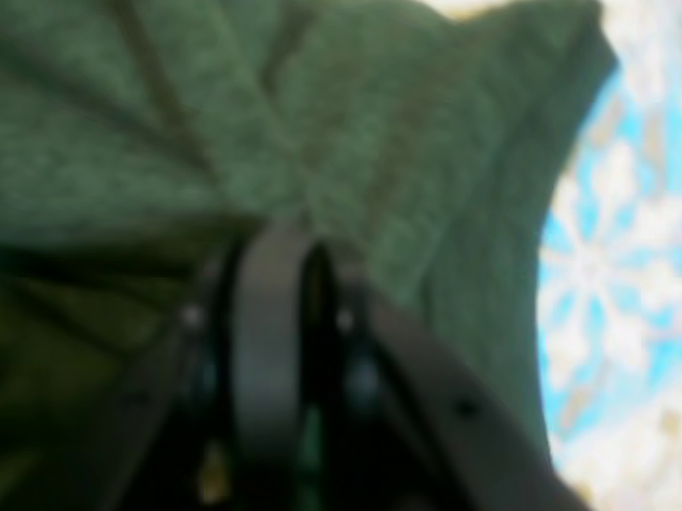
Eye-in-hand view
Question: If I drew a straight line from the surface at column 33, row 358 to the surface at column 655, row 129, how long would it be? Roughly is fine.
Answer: roughly 0.17m

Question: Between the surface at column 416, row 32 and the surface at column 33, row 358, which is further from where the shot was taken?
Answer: the surface at column 416, row 32

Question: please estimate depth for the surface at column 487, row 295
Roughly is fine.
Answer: roughly 0.18m

